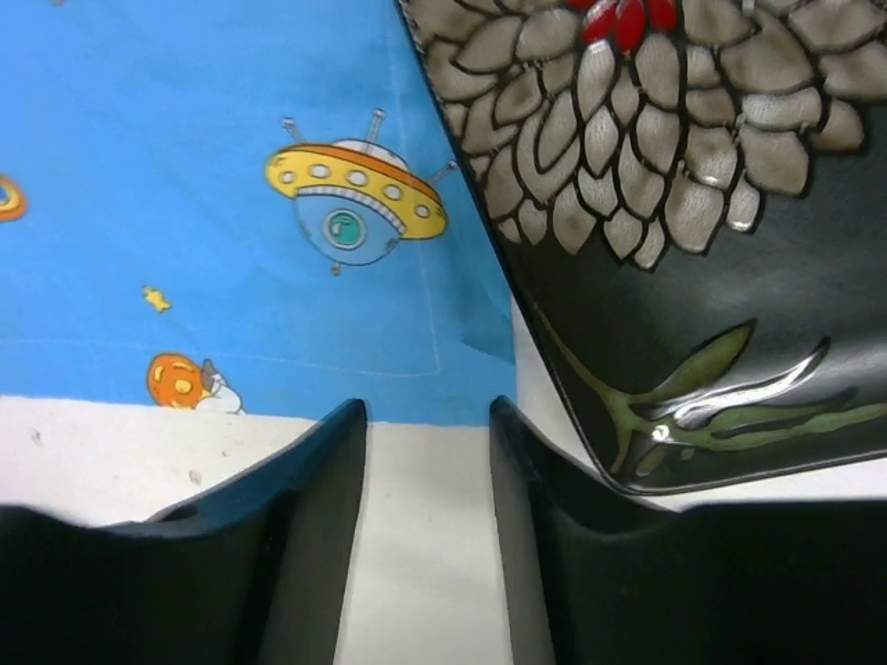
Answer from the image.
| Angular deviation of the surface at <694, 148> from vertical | 81° |
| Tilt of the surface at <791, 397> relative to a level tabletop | 34° |
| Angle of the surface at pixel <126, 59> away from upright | 90° |
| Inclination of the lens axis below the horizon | 59° |
